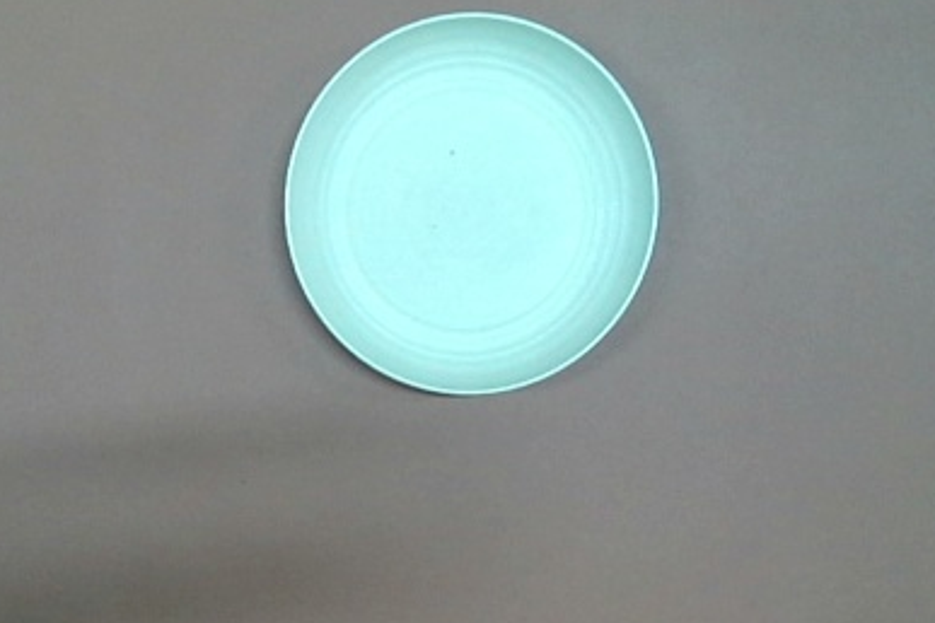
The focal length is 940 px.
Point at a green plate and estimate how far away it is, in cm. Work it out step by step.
Position in the image: (472, 177)
Edge pixels: (471, 13), (471, 392)
Span in the image = 392 − 13 = 379 px
Physical span ≈ 22.6 cm
Depth = focal length × physical span ÷ span in the image = 940 × 22.6 ÷ 379 = 56.1 cm
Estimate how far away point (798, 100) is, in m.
0.574
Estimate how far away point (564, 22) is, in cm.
56.6
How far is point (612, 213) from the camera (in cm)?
57.7
